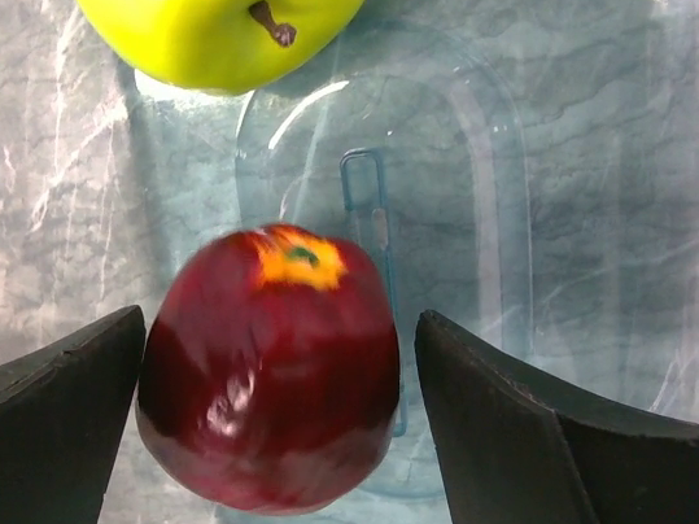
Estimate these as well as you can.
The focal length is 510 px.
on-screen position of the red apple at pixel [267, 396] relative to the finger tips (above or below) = below
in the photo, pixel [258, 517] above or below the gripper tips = below
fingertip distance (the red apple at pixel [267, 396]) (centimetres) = 4
